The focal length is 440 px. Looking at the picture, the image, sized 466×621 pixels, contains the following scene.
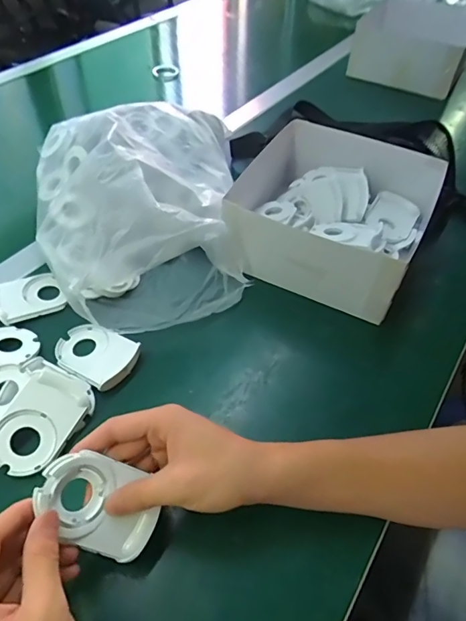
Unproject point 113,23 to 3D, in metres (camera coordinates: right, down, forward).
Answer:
(-0.461, -1.109, 1.697)

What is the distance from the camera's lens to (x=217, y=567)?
1.067 ft

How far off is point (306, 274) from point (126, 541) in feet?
0.994

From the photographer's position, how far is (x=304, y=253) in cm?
45.5

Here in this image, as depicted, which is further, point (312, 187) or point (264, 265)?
point (312, 187)

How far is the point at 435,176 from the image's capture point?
535mm

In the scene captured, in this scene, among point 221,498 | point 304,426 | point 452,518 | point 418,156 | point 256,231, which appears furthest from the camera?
point 418,156

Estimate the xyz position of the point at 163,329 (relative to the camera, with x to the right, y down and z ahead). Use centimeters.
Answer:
(-7.2, 2.0, 45.5)

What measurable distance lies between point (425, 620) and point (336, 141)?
1.831 ft

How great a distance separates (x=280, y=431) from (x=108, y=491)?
0.167 m

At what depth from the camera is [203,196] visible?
0.489 m

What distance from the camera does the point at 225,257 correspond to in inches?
19.81

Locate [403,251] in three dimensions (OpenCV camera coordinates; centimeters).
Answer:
(20.6, -7.1, 53.1)

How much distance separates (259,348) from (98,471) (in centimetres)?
20.9

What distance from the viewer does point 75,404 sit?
1.258 feet

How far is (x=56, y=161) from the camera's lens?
514 mm

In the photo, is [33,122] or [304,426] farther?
[33,122]

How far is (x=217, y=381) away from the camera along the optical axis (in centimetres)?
42.8

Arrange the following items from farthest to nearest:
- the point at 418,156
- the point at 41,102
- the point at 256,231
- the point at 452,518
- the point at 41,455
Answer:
the point at 41,102, the point at 418,156, the point at 256,231, the point at 41,455, the point at 452,518

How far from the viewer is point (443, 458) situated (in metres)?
0.326

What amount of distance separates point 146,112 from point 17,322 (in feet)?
0.994

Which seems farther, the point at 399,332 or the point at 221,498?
the point at 399,332

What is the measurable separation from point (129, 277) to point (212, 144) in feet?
0.719
